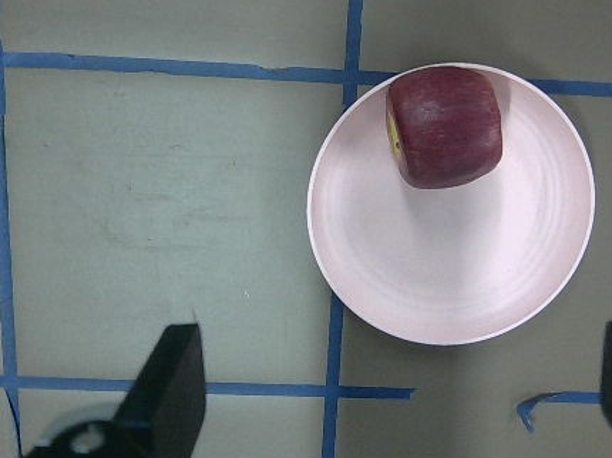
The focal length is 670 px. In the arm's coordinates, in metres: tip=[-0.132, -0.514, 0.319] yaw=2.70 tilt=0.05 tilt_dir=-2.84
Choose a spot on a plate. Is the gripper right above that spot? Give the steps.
Plate: pixel (453, 265)
Spot straight below the gripper: (362, 159)
Offset right in the picture ≈ 0.066 m
Offset up in the picture ≈ -0.081 m
Picture right, in the arm's axes = (cos(yaw), sin(yaw)) = (cos(2.70), sin(2.70)) = (-0.904, 0.427)
Picture up, in the arm's axes = (-sin(yaw), cos(yaw)) = (-0.427, -0.904)
Move = offset right * picture right + offset up * picture up = 0.066 * (-0.904, 0.427) + (-0.081) * (-0.427, -0.904) = (-0.025, 0.101) m
New position = tip + move = (-0.132, -0.514) + (-0.025, 0.101) = (-0.157, -0.413) m
Length of the move = sqrt((-0.025)^2 + 0.101^2) = 0.104 m
Lined up (within 0.02 m)? 0.104 >= 0.02, so no
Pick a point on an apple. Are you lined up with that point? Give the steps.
Apple: pixel (444, 131)
Spot straight below the gripper: (362, 159)
Offset right in the picture ≈ 0.046 m
Offset up in the picture ≈ 0.026 m
Picture right, in the arm's axes = (cos(yaw), sin(yaw)) = (cos(2.70), sin(2.70)) = (-0.904, 0.427)
Picture up, in the arm's axes = (-sin(yaw), cos(yaw)) = (-0.427, -0.904)
Move = offset right * picture right + offset up * picture up = 0.046 * (-0.904, 0.427) + 0.026 * (-0.427, -0.904) = (-0.053, -0.004) m
New position = tip + move = (-0.132, -0.514) + (-0.053, -0.004) = (-0.185, -0.518) m
Length of the move = sqrt((-0.053)^2 + (-0.004)^2) = 0.053 m
Lined up (within 0.02 m)? 0.053 >= 0.02, so no
